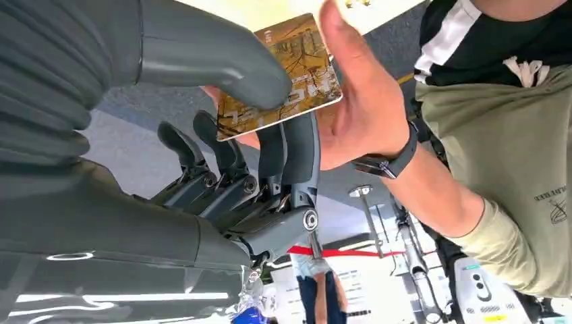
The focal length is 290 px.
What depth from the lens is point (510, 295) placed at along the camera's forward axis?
1.197 meters

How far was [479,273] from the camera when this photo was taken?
1.286 metres
